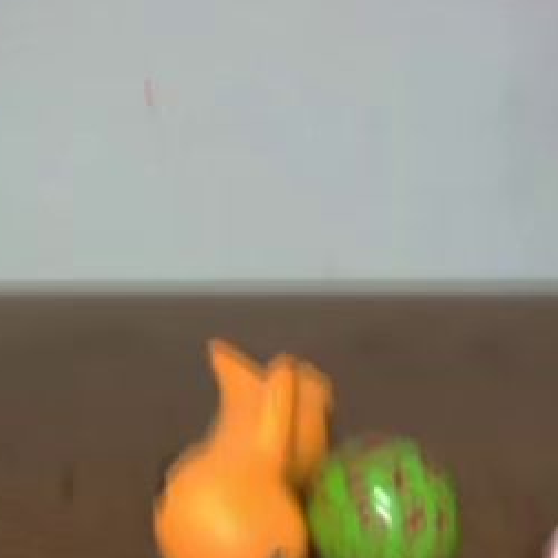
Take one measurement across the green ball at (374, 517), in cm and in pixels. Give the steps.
Real span: about 6.0 cm
Edges: (311, 526), (454, 506)
Apparent span = sqrt((454 - 311)^2 + (526 - 506)^2) = 144 px
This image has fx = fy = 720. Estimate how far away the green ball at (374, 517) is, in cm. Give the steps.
Depth = focal length * real span / apparent span = 720 * 6.0 / 144 = 30.0 cm
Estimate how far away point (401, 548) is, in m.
0.294
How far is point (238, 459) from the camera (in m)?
0.325
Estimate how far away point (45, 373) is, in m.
0.552
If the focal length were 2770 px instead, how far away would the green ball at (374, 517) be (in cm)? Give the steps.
Depth = focal length * real span / apparent span = 2770 * 6.0 / 144 = 115.4 cm
